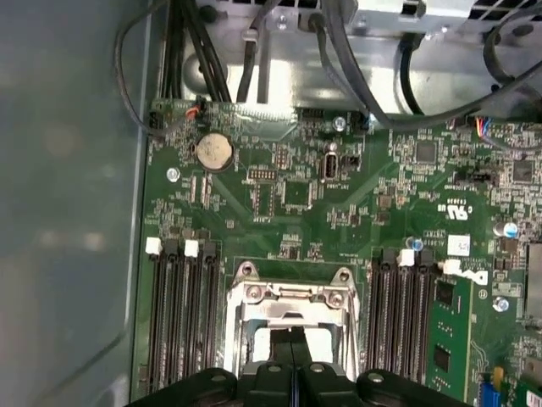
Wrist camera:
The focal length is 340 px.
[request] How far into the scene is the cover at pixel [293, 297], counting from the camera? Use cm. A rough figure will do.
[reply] 19 centimetres
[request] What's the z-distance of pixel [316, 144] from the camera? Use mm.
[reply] 196 millimetres
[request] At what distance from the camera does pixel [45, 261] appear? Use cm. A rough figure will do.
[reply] 11 centimetres
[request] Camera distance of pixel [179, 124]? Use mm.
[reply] 178 millimetres
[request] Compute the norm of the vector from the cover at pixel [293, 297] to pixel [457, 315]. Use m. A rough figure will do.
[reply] 0.08 metres
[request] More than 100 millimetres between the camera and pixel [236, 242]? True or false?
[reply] True
